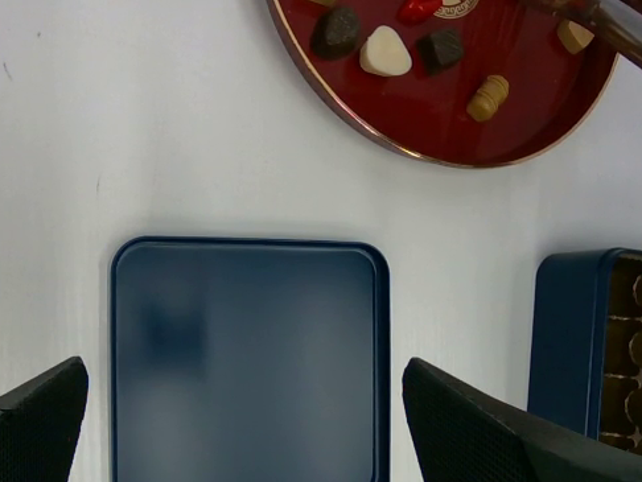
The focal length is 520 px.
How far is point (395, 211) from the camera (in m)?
0.368
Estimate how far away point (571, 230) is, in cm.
41.3
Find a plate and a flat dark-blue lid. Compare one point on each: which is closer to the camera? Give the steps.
Plate: at (440, 134), depth ≈ 37.3 cm
Flat dark-blue lid: at (249, 384), depth ≈ 33.6 cm
Compare the depths: 33.6 < 37.3
Closer to the camera: flat dark-blue lid
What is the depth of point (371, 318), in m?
0.362
